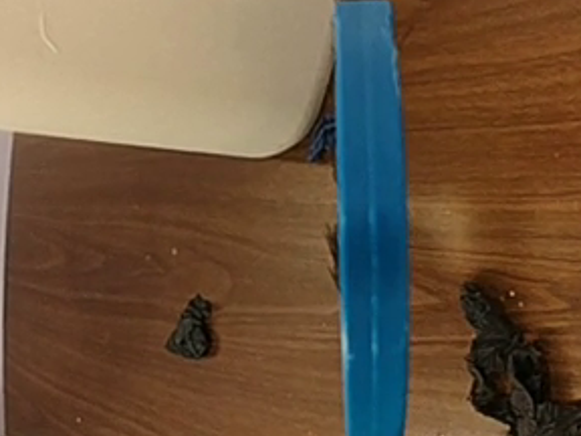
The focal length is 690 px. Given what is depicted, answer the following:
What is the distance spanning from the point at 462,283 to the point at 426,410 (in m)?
0.082

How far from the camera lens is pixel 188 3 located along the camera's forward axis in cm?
35.2

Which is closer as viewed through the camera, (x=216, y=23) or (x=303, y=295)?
(x=216, y=23)

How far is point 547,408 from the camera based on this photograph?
335mm

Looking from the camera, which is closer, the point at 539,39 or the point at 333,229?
the point at 539,39

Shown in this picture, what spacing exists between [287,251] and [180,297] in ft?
0.420

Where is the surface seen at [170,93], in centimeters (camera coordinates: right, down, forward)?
(-6.7, -6.8, 37.2)

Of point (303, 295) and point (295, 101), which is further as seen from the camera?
point (303, 295)

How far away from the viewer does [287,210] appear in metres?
0.488

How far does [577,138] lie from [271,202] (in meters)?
0.231

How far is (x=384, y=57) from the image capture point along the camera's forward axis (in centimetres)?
8.4

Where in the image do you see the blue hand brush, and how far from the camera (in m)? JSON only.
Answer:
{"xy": [368, 269], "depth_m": 0.075}

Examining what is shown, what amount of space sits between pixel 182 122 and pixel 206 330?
20.7 centimetres

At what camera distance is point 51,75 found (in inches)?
12.39

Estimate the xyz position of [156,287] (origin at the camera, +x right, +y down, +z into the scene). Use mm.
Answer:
(-117, 61, 591)

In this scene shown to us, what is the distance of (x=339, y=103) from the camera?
81 mm

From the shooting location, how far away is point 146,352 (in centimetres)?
59.8

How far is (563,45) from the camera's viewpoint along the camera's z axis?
35.0 cm
